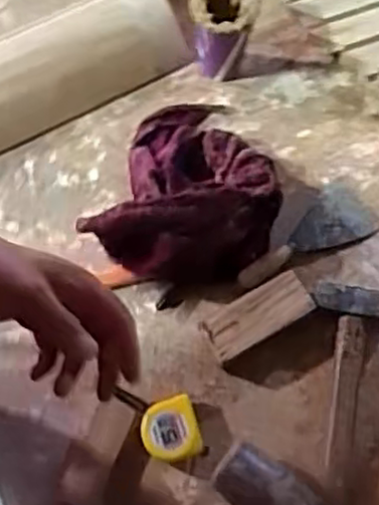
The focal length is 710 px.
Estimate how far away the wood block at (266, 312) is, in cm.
83.1
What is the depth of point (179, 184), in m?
0.787
